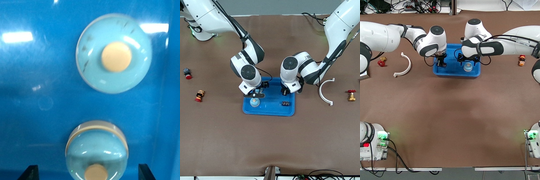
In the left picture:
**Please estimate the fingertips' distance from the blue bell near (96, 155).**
about 1.2 in

